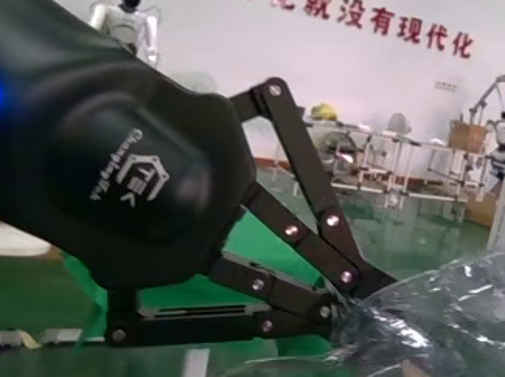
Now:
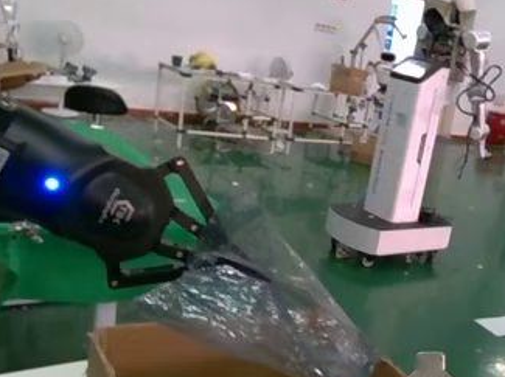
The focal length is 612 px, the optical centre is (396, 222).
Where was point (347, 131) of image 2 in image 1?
[462, 189]
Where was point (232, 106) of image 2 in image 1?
[349, 158]
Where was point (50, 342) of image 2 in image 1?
out of view
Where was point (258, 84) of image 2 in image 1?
[376, 137]
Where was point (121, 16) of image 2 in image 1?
[251, 69]
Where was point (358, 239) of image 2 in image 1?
hidden
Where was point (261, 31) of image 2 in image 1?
[382, 87]
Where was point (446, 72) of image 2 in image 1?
out of view
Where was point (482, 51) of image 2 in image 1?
out of view
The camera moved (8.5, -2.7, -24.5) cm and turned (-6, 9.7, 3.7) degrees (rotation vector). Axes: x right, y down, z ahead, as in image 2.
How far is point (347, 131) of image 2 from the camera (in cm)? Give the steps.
In image 1: (462, 189)
Lens distortion: small
Corrected for the turn = (462, 189) rotated by (6, -9.7, -3.7) degrees = (354, 123)
Parallax in y = 123 − 131 = -8 px, too small to triangulate
Depth ≈ 618.6 cm
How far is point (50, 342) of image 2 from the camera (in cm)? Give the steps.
In image 1: out of view, so can't triangulate
Depth ≈ 221.5 cm
